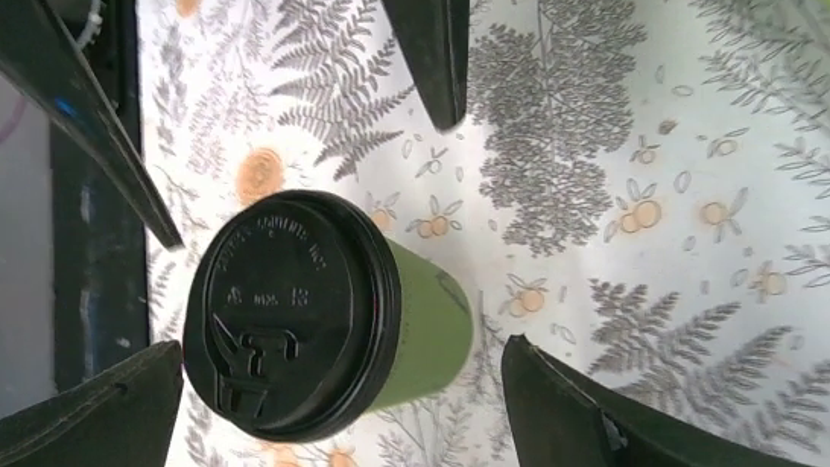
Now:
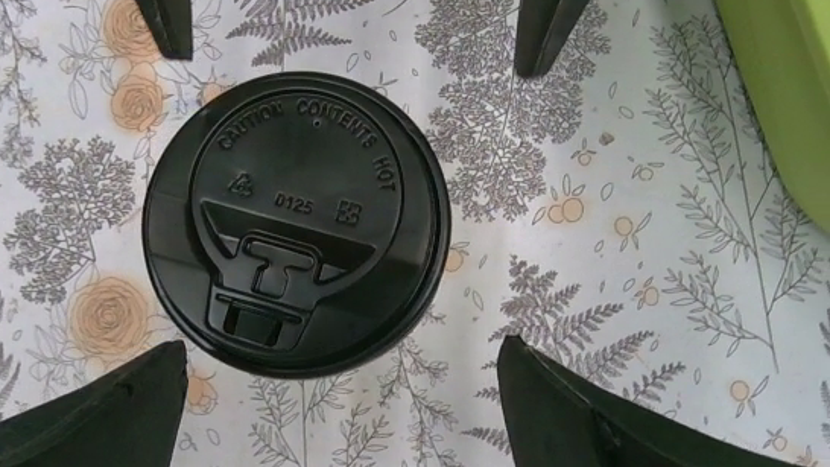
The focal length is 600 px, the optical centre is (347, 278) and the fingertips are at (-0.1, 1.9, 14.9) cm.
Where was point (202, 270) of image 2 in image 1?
[214, 366]
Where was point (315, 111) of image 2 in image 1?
[270, 224]
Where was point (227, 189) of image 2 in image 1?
[227, 302]
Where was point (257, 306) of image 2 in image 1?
[251, 387]
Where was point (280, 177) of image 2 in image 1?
[256, 282]
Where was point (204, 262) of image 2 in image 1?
[217, 360]
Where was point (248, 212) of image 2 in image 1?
[242, 315]
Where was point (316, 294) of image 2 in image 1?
[285, 369]
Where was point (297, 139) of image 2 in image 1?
[261, 250]
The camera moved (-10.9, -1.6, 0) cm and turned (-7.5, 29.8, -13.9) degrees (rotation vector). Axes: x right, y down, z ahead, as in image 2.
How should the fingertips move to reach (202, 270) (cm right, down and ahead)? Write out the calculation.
In image 1: (214, 366)
Lens distortion: small
Corrected for the turn = (214, 366) rotated by (7.5, -29.8, 13.9) degrees = (-207, 209)
Parallax in x = -207 - 202 = -409 px
Pixels from centre = -207 - 347 = -554 px
Depth = (focal length · move right - pixels from centre · move ahead) / parallax = (600 · (-10.9) - (-554) · 0) / (-409) = (-6540 - 0) / (-409) = -6540 / (-409) = 16.0 cm
Right of the camera = (x - centre x) · depth / focal length = (202 - 347) · 16.0 / 600 = -3.9 cm
Down from the camera = (y - centre y) · depth / focal length = (270 - 278) · 16.0 / 600 = -0.2 cm
Offset = (right, down, depth) - fingertips = (-3.9, -0.2, 16.0) - (-0.1, 1.9, 14.9) = (-3.8, -2.1, 1.1) cm
If I closed now, would that point be between the fingertips? no
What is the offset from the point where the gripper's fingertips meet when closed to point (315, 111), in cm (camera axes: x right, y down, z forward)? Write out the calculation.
In image 1: (270, 224)
Lens distortion: small
Corrected for the turn = (270, 224) rotated by (7.5, -29.8, 13.9) degrees = (-78, 53)
Parallax in x = -78 - 315 = -393 px
Pixels from centre = -78 - 347 = -425 px
Depth = (focal length · move right - pixels from centre · move ahead) / parallax = (600 · (-10.9) - (-425) · 0) / (-393) = (-6540 - 0) / (-393) = -6540 / (-393) = 16.6 cm
Right of the camera = (x - centre x) · depth / focal length = (315 - 347) · 16.6 / 600 = -0.9 cm
Down from the camera = (y - centre y) · depth / focal length = (111 - 278) · 16.6 / 600 = -4.6 cm
Offset = (right, down, depth) - fingertips = (-0.9, -4.6, 16.6) - (-0.1, 1.9, 14.9) = (-0.8, -6.5, 1.7) cm
If I closed now, would that point be between the fingertips? no
